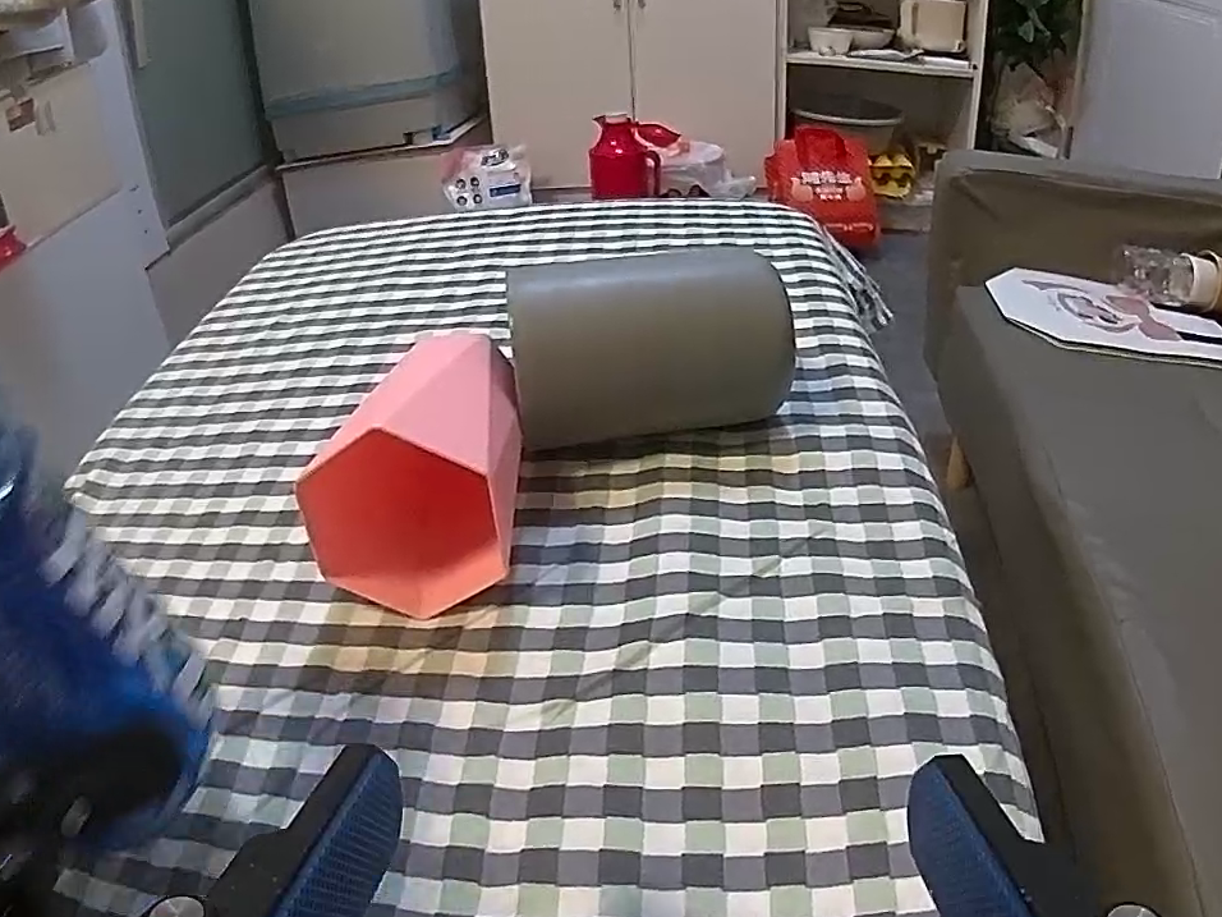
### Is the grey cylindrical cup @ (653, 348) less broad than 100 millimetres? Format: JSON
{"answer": true}

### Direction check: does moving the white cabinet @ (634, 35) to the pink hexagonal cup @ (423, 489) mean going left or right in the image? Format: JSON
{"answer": "left"}

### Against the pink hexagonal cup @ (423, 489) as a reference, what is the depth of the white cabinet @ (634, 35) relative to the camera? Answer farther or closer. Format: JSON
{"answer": "farther"}

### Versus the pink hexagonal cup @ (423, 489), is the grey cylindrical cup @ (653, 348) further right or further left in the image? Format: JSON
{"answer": "right"}

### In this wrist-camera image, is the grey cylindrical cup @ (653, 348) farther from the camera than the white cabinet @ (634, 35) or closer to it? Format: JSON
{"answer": "closer"}

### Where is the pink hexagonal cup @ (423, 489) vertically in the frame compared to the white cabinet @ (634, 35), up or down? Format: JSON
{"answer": "down"}

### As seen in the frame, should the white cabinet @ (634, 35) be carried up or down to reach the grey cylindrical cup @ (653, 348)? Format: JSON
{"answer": "down"}

